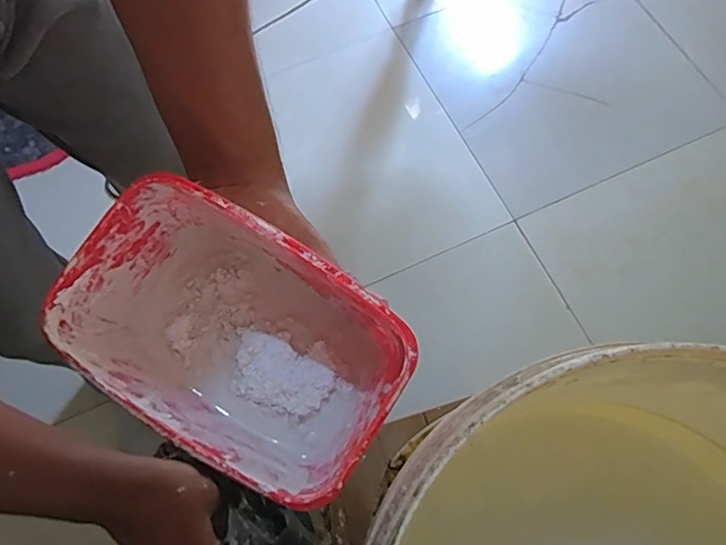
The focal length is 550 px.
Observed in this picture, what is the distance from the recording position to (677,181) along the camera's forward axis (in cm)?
127.9

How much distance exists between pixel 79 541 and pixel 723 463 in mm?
1163

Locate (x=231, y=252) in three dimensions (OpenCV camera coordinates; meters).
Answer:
(-0.078, -0.012, 0.325)

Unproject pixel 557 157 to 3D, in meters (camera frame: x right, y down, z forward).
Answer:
(0.504, -0.299, 1.417)

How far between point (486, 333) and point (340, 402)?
917 millimetres

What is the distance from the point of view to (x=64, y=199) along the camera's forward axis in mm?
1284

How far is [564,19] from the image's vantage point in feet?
4.727

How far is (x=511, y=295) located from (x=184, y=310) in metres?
0.949

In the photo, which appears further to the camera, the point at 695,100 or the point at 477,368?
the point at 695,100

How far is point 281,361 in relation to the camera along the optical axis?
30.1 centimetres

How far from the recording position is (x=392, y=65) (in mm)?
1376

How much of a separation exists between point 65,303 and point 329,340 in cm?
13.4

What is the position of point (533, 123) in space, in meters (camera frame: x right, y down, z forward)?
(0.439, -0.382, 1.403)

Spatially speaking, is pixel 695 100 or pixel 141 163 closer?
pixel 141 163

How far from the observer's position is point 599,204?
125.7 centimetres

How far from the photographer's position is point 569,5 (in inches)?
58.55

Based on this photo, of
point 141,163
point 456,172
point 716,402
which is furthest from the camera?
point 456,172

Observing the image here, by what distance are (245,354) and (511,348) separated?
931 millimetres

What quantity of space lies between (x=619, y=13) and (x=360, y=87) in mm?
719

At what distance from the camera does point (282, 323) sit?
0.314 meters

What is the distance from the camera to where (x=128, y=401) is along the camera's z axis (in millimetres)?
237

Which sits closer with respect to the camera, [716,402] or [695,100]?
[716,402]

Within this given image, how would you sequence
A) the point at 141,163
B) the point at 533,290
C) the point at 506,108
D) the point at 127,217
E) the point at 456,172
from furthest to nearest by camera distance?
the point at 506,108 → the point at 456,172 → the point at 533,290 → the point at 141,163 → the point at 127,217
